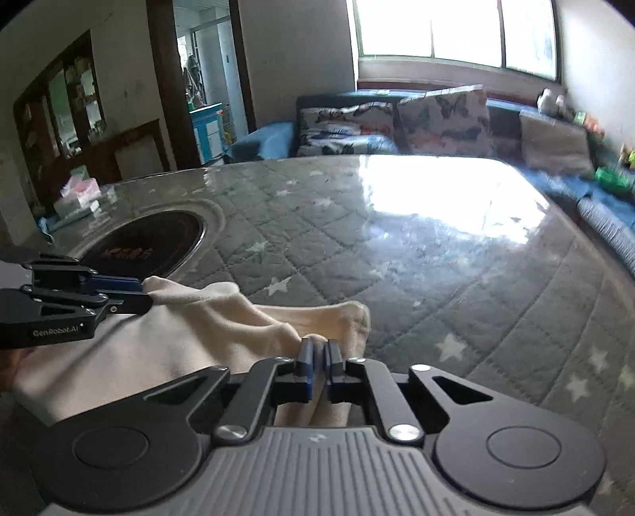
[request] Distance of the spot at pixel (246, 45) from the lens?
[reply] about 157.2cm
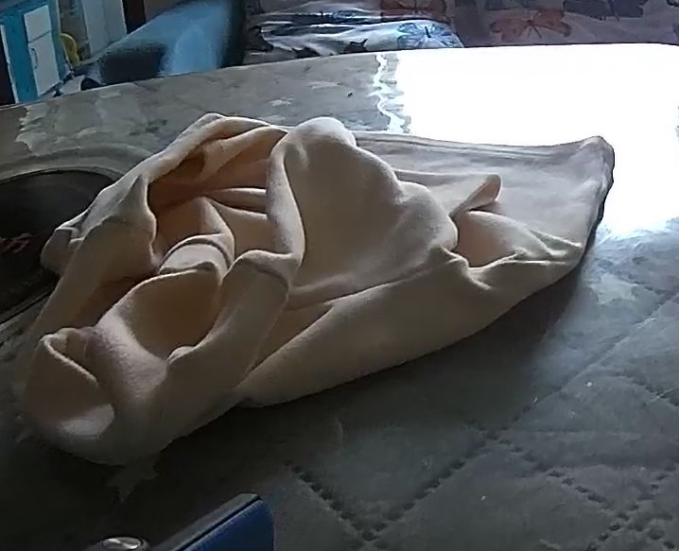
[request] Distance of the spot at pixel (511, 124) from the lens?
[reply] about 44.7cm
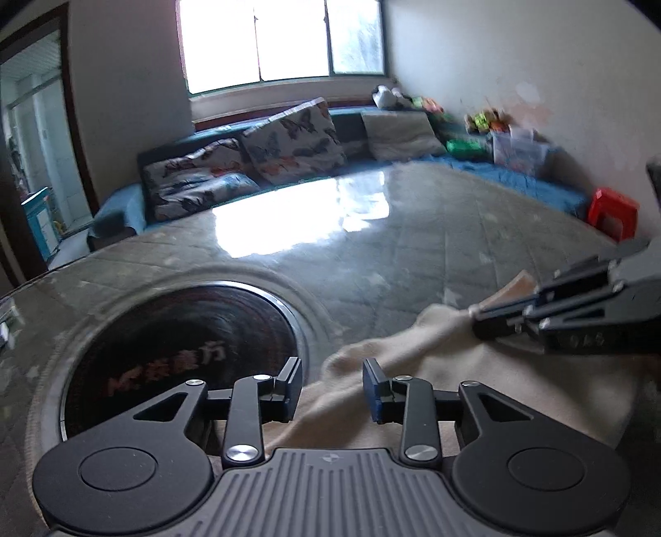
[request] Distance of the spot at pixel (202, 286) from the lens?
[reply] about 29.9cm
